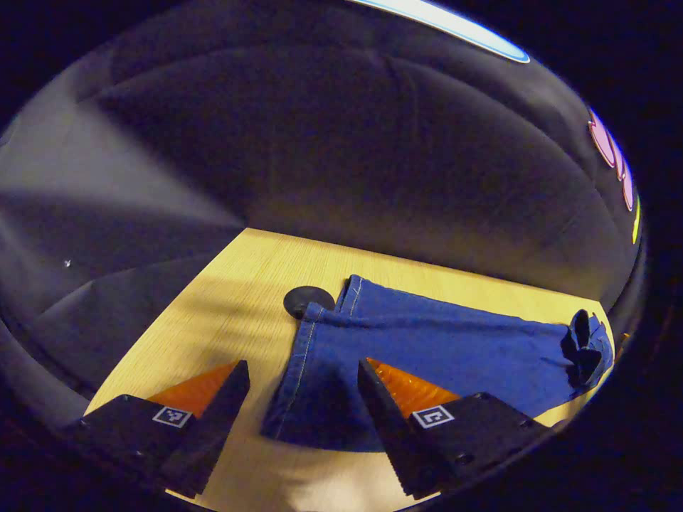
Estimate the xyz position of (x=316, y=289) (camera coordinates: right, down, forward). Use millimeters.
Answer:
(-26, 41, 242)

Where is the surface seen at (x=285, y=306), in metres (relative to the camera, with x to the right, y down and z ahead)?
(-0.056, 0.058, 0.220)

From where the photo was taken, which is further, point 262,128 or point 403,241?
point 403,241

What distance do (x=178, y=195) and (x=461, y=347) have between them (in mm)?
392

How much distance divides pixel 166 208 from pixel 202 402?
27.5 centimetres

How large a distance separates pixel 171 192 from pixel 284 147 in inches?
6.59

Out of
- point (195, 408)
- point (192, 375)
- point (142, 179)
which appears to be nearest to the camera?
point (195, 408)

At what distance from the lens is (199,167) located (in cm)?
21.5

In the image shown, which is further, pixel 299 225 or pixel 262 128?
pixel 299 225

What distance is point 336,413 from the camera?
0.135 m

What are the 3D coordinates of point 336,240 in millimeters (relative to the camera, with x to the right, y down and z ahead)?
(-7, -25, 311)

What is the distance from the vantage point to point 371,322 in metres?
0.209

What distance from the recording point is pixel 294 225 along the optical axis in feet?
0.967

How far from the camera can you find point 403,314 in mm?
222

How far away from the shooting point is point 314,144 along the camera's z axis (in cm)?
19.6

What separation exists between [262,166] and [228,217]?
0.364 feet

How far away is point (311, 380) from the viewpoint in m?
0.159

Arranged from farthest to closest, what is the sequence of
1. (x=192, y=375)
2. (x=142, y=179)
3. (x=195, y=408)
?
(x=142, y=179) → (x=192, y=375) → (x=195, y=408)

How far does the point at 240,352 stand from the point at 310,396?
2.92 inches

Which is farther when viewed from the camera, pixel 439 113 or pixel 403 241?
pixel 403 241

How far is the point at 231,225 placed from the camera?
0.296m

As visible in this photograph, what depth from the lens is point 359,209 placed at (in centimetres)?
26.1

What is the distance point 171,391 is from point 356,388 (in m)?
0.137
